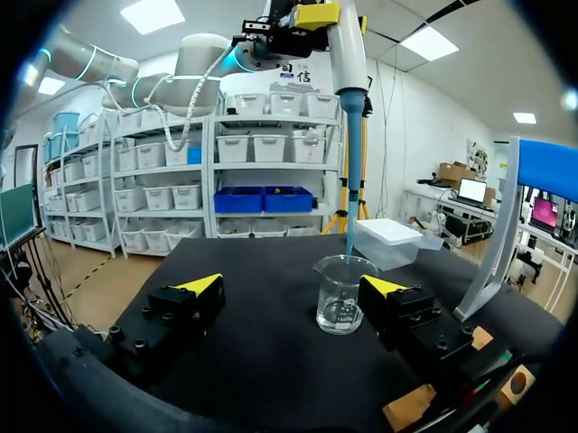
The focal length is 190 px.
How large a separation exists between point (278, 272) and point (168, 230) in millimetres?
1754

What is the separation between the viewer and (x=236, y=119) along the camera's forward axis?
4.648ft

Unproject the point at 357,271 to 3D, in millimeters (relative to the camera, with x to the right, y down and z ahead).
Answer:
(70, 66, 192)

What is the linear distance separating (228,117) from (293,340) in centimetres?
163.3

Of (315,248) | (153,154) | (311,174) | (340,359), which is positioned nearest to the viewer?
(340,359)

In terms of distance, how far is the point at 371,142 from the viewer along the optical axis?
2.187 metres

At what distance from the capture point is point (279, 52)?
7.08 inches

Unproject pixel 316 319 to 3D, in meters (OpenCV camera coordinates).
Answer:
(0.030, 0.138, 0.214)

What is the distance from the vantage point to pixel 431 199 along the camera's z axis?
1689 millimetres

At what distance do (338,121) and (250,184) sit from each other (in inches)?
45.87

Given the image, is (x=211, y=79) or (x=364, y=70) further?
(x=211, y=79)

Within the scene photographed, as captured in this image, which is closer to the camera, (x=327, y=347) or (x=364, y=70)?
(x=364, y=70)

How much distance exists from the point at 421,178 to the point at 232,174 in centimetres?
270.0

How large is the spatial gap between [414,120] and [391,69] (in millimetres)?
874

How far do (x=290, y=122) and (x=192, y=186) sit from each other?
1063 mm

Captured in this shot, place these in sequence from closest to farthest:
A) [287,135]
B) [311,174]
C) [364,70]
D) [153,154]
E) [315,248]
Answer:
[364,70] → [315,248] → [153,154] → [287,135] → [311,174]

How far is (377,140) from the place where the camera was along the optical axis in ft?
7.198

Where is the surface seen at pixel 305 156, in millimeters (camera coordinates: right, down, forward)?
(109, -474, 1589)

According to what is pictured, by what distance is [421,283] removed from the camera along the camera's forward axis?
0.263 metres

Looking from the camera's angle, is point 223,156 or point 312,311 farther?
point 223,156

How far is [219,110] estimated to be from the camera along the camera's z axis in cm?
161.5

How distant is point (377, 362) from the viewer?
5.44 inches

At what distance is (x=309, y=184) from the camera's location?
220.1 centimetres
